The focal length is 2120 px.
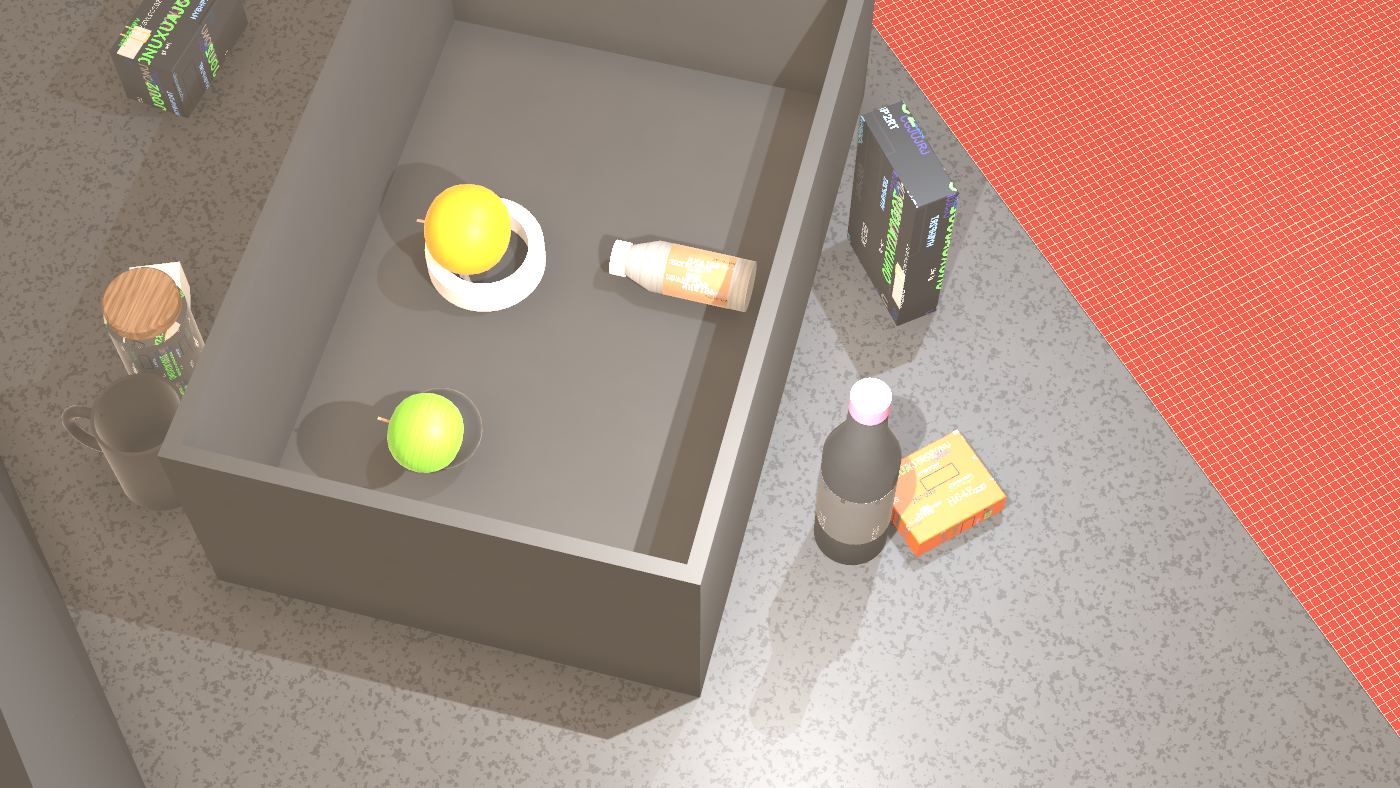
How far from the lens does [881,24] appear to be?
2.93 metres

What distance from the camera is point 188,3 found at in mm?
1897

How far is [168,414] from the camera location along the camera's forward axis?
1.74 metres

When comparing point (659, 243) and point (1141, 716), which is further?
point (659, 243)

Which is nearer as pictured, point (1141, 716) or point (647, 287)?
point (1141, 716)

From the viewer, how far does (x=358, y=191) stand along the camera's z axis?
5.900 feet

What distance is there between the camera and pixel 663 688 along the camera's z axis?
5.449 ft

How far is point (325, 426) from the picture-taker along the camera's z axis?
1768 mm

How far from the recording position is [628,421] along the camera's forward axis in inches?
69.72

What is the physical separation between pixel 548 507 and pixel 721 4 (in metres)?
0.47

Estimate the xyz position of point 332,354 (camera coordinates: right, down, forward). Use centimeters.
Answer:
(-31.2, -3.4, 180.1)

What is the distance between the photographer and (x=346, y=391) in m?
1.78

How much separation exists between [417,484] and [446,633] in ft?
0.45

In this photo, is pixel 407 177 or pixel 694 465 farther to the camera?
pixel 407 177

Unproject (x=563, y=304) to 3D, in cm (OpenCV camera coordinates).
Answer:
(-11.8, -7.7, 182.5)

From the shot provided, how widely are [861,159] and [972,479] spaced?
0.910 feet

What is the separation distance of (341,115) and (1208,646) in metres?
0.81
